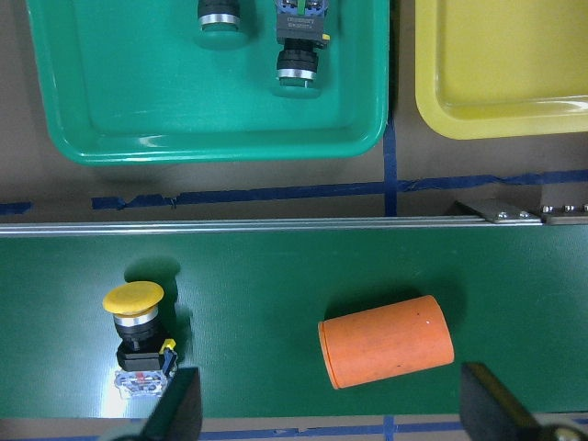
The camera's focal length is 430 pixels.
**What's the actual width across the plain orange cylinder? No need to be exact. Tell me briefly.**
About 2 inches, judging by the image.

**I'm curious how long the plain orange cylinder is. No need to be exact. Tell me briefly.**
Roughly 3 inches at its longest.

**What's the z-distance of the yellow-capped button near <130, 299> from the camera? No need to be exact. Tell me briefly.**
Roughly 11 inches.

